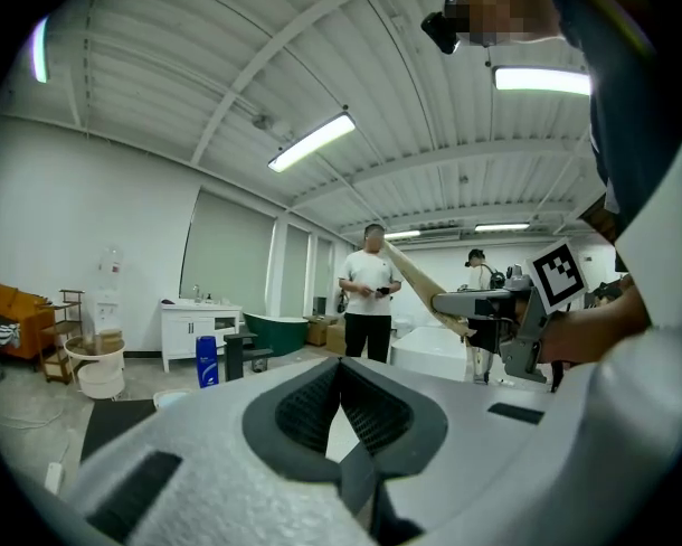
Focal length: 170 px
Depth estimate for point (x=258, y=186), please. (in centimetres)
Around 266.7cm
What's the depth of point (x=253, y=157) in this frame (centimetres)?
Around 203.8cm
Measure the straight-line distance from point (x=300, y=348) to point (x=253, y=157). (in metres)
Around 3.332m
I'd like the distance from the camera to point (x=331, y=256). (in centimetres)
Around 486.9cm
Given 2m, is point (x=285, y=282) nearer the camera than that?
No
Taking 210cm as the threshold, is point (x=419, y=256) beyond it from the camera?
Yes
